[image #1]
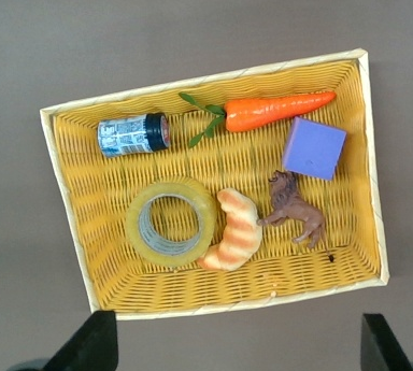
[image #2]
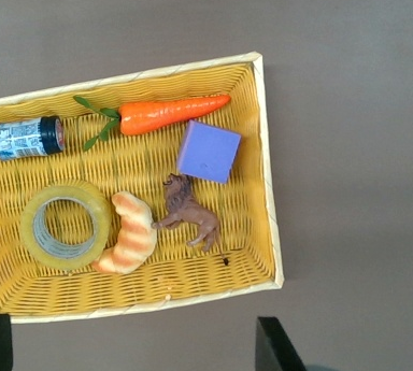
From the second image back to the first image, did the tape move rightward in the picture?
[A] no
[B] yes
B
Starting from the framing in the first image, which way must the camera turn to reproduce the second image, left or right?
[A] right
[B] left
A
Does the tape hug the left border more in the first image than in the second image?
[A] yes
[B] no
B
